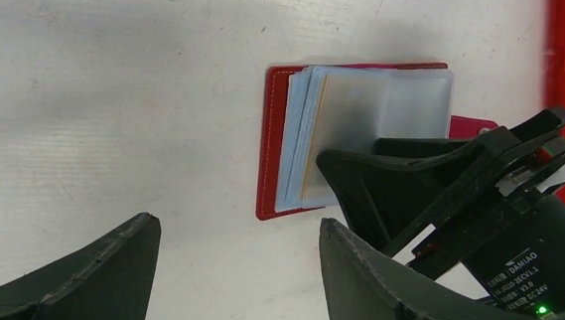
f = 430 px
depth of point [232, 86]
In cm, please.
The camera is 25.3 cm from point [232, 86].

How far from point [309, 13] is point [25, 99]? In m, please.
Roughly 0.165 m.

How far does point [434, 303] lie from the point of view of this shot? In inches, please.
Around 3.0 in.

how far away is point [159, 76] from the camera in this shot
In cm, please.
Somewhere near 22.7 cm.

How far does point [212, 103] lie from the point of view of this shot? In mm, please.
I'd say 250 mm.

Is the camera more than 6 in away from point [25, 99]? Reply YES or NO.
YES

